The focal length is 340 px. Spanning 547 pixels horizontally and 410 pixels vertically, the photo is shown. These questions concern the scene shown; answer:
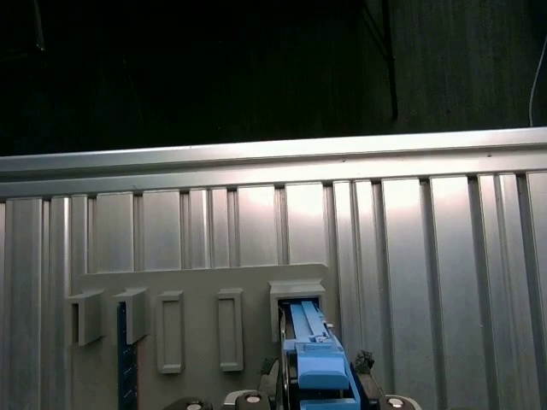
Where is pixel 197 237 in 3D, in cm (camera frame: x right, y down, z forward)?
(-6.0, 2.3, 26.9)

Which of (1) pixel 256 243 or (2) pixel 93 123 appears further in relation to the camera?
(2) pixel 93 123

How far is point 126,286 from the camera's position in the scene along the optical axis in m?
0.258

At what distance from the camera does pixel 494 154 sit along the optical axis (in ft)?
0.901

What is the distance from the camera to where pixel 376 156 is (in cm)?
27.3

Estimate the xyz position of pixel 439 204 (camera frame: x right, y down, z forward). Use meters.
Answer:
(0.135, -0.003, 0.273)

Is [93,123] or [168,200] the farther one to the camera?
[93,123]

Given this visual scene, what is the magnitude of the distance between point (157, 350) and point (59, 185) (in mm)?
152

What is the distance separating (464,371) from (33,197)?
0.373 m

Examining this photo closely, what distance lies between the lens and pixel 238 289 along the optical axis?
25.4 cm

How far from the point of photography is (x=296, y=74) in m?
1.042

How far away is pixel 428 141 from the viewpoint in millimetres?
273

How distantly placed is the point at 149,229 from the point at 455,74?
1.100 m

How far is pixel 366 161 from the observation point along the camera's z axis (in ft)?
0.896

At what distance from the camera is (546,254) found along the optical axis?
0.272 m

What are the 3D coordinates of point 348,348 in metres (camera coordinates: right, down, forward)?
(0.060, 0.111, 0.268)

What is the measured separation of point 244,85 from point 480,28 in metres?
0.760

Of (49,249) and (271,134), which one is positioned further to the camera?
(271,134)

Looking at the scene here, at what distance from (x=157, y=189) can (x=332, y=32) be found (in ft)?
3.222

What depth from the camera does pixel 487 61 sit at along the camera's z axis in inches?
40.85

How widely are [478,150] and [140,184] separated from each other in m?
0.275
